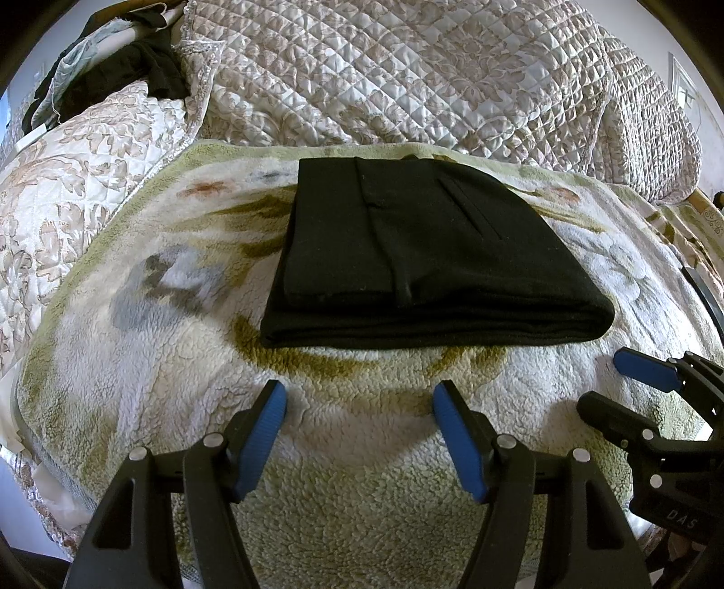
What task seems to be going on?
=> Folding clothes
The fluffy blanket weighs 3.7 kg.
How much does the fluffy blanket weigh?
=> The fluffy blanket weighs 3.7 kg.
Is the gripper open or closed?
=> Open
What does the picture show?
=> A folded black garment lies on a fluffy patterned blanket, with shiny quilted fabric behind it and black gripper parts with blue pads in front.
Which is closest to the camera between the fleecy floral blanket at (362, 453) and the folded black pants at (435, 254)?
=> fleecy floral blanket
